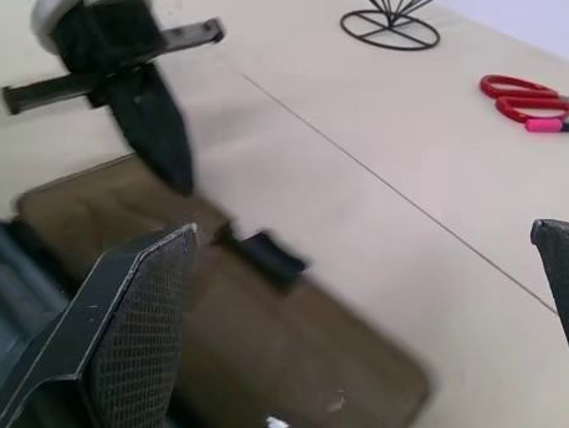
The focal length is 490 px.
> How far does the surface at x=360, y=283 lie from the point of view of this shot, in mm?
284 mm.
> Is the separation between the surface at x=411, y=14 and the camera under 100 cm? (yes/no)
Yes.
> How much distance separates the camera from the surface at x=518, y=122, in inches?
18.6 in.
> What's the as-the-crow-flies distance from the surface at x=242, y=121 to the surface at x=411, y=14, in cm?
40.4 cm.
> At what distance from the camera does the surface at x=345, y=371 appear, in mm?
235 mm.
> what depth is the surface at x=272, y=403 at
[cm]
22.0 cm.
